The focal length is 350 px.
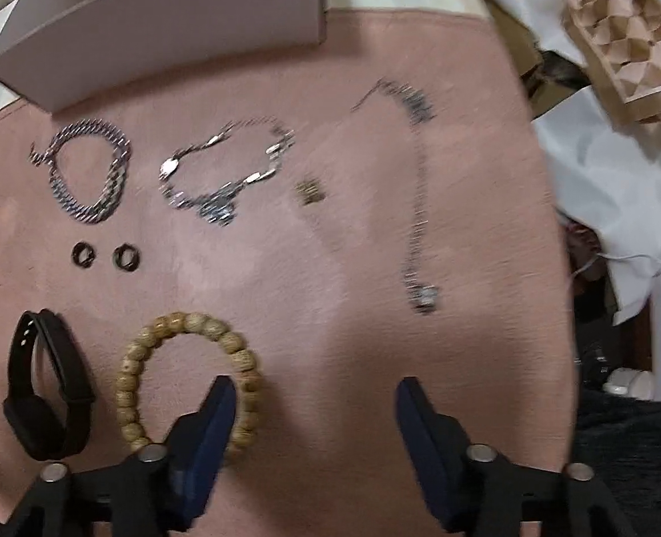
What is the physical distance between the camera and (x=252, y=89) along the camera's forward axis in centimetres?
16.2

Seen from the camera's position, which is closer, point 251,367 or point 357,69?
point 251,367

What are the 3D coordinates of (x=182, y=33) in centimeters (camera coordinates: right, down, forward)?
(-7.3, -12.2, 14.0)

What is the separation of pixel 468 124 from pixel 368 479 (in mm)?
180

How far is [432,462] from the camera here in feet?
0.250

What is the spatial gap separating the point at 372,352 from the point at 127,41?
0.198m

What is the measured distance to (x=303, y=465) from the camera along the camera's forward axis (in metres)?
0.140

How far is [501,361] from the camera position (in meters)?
0.148

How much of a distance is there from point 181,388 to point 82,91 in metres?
0.186

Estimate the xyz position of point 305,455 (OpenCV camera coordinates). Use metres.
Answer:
(-0.011, 0.083, 0.141)

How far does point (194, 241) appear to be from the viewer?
152 mm

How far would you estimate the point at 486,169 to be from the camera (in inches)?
6.24

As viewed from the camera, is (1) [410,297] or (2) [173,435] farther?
(1) [410,297]

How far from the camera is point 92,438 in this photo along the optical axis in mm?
138

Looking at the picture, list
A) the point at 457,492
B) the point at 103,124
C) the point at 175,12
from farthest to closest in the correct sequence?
the point at 103,124 > the point at 175,12 > the point at 457,492

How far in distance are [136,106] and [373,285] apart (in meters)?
0.161

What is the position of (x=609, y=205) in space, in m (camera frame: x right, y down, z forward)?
(0.448, -0.110, 0.428)

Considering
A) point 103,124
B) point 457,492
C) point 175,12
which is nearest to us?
point 457,492

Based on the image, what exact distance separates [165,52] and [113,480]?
7.66 inches

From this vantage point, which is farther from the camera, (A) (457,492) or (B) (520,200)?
(B) (520,200)

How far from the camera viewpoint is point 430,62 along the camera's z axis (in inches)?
6.53

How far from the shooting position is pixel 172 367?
5.69 inches
